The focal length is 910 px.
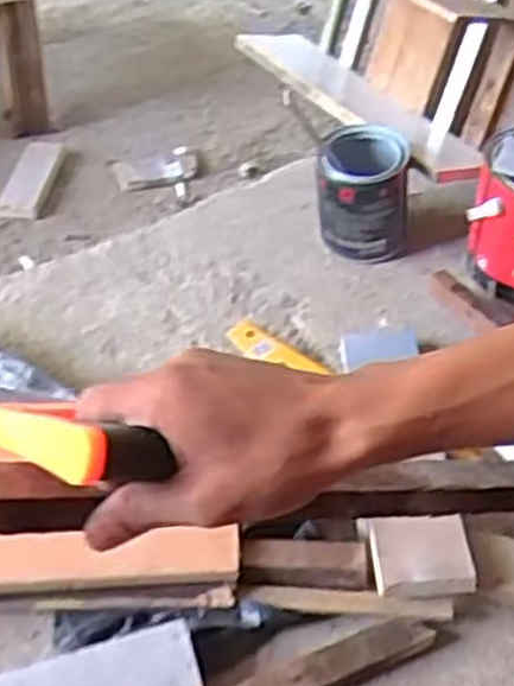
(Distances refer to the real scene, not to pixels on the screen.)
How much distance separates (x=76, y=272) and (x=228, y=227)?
193 millimetres

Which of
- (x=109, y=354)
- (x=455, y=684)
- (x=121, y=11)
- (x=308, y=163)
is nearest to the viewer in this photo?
(x=455, y=684)

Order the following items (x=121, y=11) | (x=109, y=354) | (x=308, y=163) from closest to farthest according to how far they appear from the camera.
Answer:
1. (x=109, y=354)
2. (x=308, y=163)
3. (x=121, y=11)

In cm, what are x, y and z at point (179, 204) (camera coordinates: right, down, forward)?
(-10.1, -18.6, 122.9)

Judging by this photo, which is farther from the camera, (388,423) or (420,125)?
(420,125)

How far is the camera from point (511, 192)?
0.95 meters

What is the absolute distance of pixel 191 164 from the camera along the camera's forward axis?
50.92 inches

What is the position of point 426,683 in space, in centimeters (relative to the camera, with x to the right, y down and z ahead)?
(13.7, 27.2, 73.4)

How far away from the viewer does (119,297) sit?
1.04 m

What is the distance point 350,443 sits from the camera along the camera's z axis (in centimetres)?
38.1

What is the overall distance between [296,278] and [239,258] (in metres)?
0.07

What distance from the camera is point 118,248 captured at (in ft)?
3.61

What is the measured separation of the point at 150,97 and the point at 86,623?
0.92 m

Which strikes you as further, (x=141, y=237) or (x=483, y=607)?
(x=141, y=237)

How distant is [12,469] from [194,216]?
783 millimetres

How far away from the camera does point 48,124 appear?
1.34m

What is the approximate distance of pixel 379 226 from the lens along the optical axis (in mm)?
1048

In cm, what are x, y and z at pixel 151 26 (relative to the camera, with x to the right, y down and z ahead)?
(-18.2, -55.3, 159.3)

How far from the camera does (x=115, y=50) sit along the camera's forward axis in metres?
1.52

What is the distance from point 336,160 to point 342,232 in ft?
0.29

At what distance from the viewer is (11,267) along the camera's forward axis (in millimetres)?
1114

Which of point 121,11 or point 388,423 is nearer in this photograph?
point 388,423

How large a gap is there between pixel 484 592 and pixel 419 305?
36.8 centimetres
